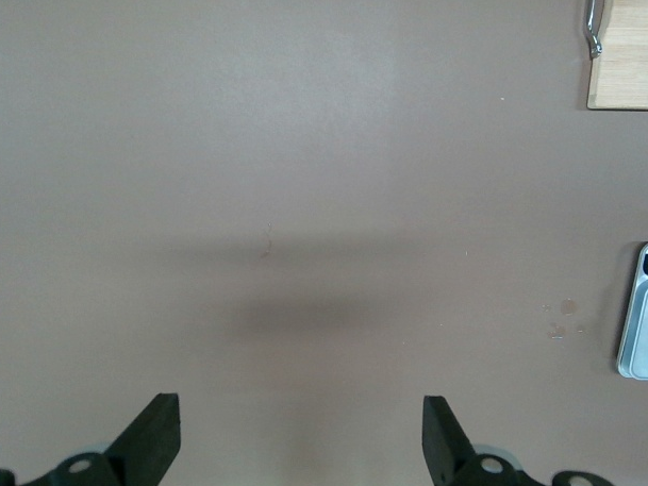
Give me the range from the camera to the surface at x=89, y=328.
A. 55 centimetres
B. 99 centimetres
C. 31 centimetres
D. 178 centimetres
A. 55 centimetres
What's the camera's distance to the board at x=631, y=53?
A. 50 centimetres
B. 23 centimetres
A. 50 centimetres
Now find how far the board at x=631, y=53 is from the surface at x=529, y=49.
A. 12 centimetres
B. 4 centimetres
C. 7 centimetres
D. 2 centimetres
A. 12 centimetres
What depth does the camera see the surface at x=19, y=306 at?
A. 11 centimetres
B. 25 centimetres
C. 117 centimetres
D. 54 centimetres
D. 54 centimetres
Camera distance of the surface at x=529, y=49?
A. 29 centimetres
B. 50 centimetres
B. 50 centimetres
Estimate depth: the surface at x=334, y=318.
A. 56 centimetres
B. 237 centimetres
C. 115 centimetres
A. 56 centimetres
What distance is there between the surface at x=4, y=97 and the surface at x=361, y=164?
A. 43 centimetres
B. 30 centimetres
A. 43 centimetres
